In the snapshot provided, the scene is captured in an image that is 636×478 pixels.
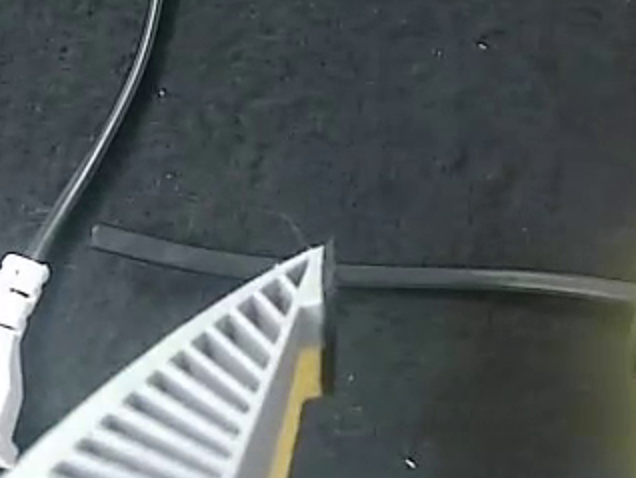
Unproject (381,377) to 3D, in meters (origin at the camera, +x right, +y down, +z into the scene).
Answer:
(0.013, 0.027, 0.184)

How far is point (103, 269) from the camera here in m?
0.194

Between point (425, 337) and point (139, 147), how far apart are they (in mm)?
74

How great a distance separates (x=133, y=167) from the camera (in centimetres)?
20.1

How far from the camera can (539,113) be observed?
0.652 ft

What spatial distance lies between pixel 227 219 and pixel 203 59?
39mm

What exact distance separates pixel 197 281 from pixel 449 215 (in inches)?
2.13

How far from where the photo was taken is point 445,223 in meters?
0.192

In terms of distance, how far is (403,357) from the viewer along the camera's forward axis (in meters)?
0.185

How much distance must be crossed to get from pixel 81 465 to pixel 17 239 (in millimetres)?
118

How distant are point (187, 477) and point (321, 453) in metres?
0.095

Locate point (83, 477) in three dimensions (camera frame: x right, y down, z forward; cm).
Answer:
(-2.1, 2.1, 8.9)

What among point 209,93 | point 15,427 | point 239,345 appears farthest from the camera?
point 209,93

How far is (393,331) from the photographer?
7.34 inches

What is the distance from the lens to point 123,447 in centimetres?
9.1

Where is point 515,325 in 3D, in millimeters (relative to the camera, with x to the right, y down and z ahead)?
(40, 18, 185)

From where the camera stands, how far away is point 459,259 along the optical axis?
190 mm

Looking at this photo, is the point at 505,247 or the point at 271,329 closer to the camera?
the point at 271,329

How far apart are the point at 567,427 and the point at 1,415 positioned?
0.347 ft

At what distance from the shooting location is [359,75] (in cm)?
20.5

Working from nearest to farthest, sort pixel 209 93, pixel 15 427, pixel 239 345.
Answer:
1. pixel 239 345
2. pixel 15 427
3. pixel 209 93

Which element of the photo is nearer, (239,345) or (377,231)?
(239,345)

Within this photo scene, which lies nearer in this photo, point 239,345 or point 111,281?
point 239,345
